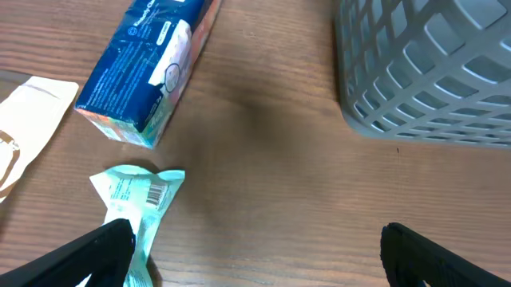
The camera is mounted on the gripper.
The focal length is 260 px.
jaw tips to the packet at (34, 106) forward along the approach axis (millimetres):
169
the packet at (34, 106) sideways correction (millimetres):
left 216
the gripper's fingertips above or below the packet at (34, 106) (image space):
below
